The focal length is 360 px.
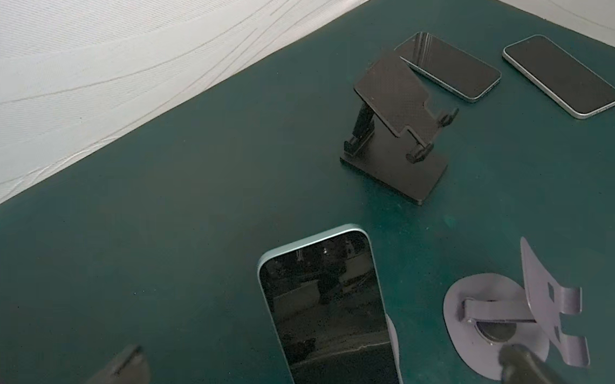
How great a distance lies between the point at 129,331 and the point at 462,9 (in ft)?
2.107

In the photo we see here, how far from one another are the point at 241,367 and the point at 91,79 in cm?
37.6

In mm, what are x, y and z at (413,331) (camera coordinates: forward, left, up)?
(331, -95, -115)

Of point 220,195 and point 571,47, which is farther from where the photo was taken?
point 571,47

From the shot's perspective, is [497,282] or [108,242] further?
[108,242]

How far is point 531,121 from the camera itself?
0.439 m

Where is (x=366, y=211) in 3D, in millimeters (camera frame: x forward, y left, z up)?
(404, -66, -18)

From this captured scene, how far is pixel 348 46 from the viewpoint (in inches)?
22.60

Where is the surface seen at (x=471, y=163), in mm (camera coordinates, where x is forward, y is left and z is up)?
(418, -194, 32)

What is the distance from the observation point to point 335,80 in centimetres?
53.1

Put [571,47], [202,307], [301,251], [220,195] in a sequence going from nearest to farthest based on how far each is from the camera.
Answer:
1. [301,251]
2. [202,307]
3. [220,195]
4. [571,47]

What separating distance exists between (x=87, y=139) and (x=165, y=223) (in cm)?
18.9

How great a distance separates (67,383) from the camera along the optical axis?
0.352 m

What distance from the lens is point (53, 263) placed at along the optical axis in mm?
424

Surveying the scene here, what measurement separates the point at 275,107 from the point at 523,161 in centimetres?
32.4

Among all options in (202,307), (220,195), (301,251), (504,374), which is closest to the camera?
(504,374)

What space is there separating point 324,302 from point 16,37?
16.63 inches

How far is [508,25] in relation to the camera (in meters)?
0.551

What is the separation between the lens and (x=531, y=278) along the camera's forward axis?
260mm

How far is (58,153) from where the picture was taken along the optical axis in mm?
500

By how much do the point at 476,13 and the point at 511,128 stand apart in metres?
0.248

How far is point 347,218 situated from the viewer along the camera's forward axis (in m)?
0.403

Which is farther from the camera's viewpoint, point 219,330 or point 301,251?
point 219,330
